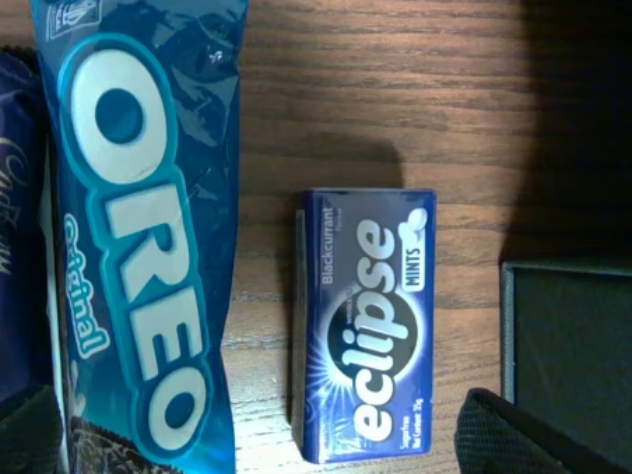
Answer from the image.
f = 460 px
Swinging the camera to the right, is the Oreo packet @ (137, 56) lost from view later or earlier than the middle of the current shot?
earlier
What sign is the Oreo packet @ (137, 56)'s horizontal offset from centre if leftward counts as positive, negative or positive?
positive
